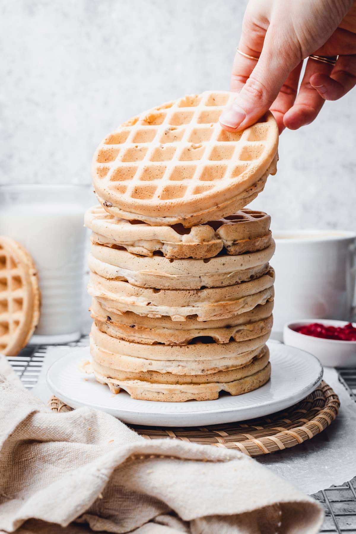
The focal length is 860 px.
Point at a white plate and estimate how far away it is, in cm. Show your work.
Pixel: (191, 412)
Opposite edges: (57, 395), (319, 382)
Apparent size = sqrt((319 - 57)^2 + (395 - 382)^2) = 262 px
True size: about 16.7 cm
Depth = focal length * true size / apparent size = 860 * 16.7 / 262 = 54.8 cm
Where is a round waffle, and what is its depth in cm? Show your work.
Pixel: (178, 268)
Opposite edges: (90, 267), (267, 270)
Apparent size = sqrt((267 - 90)^2 + (270 - 267)^2) = 177 px
True size: about 11.0 cm
Depth = focal length * true size / apparent size = 860 * 11.0 / 177 = 53.4 cm
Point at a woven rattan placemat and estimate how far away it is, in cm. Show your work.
Pixel: (257, 428)
Opposite edges: (55, 411), (334, 417)
Apparent size = sqrt((334 - 55)^2 + (417 - 411)^2) = 279 px
True size: about 17.4 cm
Depth = focal length * true size / apparent size = 860 * 17.4 / 279 = 53.6 cm
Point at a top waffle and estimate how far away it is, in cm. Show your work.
Pixel: (183, 163)
Opposite edges: (94, 179), (276, 146)
Apparent size = sqrt((276 - 94)^2 + (179 - 146)^2) = 185 px
True size: about 12.0 cm
Depth = focal length * true size / apparent size = 860 * 12.0 / 185 = 55.8 cm
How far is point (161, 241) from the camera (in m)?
0.529
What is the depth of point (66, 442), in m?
0.488
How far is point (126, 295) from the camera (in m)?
0.541
